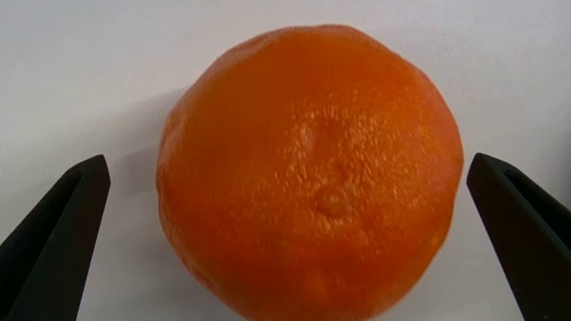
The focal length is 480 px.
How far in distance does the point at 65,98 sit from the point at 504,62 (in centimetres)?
14.9

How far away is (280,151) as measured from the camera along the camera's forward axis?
87 millimetres

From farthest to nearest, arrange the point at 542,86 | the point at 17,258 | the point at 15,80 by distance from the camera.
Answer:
the point at 542,86, the point at 15,80, the point at 17,258

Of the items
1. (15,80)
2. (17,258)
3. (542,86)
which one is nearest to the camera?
(17,258)

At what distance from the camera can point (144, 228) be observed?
15.5 centimetres

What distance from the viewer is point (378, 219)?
9.1cm

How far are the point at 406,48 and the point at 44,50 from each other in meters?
0.118

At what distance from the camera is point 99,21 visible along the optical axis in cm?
15.1

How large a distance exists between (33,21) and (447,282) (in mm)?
164

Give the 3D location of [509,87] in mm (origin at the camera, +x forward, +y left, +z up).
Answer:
(173, -78, 25)

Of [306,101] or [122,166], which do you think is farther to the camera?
[122,166]

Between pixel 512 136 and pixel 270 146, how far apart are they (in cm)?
12.0

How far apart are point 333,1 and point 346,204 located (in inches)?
3.76

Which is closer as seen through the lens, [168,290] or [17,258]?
[17,258]

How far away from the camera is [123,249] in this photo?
154 millimetres

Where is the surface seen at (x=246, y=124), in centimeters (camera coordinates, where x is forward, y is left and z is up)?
(8.9, 0.7, 0.7)

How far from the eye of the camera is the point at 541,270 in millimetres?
93

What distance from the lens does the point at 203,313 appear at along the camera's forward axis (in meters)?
0.159

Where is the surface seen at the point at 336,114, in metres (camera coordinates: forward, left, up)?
(0.088, -0.009, 0.008)

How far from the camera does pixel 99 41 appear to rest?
0.151 m

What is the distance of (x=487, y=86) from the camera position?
0.565 feet

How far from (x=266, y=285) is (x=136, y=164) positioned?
8.1 cm

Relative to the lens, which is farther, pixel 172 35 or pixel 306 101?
pixel 172 35
